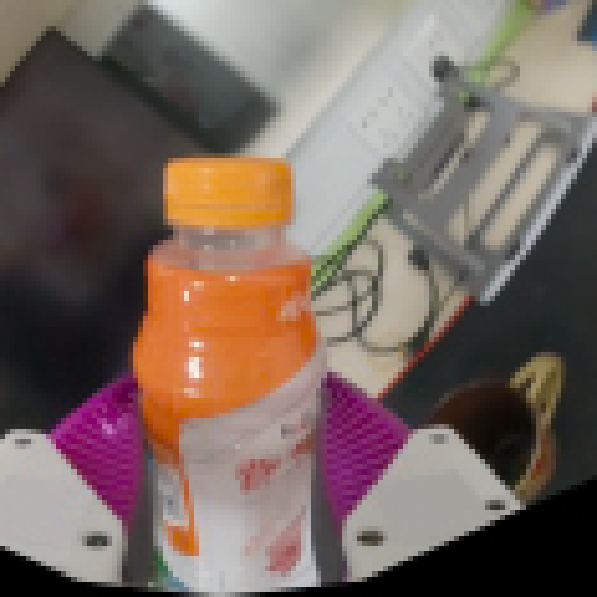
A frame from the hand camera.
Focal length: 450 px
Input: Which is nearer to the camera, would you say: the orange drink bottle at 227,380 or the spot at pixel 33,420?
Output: The orange drink bottle at 227,380
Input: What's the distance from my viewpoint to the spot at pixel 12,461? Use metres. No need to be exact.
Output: 0.08 metres
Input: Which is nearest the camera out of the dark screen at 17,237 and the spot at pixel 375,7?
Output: The dark screen at 17,237
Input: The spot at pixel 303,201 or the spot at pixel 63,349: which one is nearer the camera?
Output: The spot at pixel 63,349
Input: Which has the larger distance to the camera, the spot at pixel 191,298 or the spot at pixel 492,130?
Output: The spot at pixel 492,130
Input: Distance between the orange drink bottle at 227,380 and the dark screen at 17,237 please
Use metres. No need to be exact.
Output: 0.38 metres
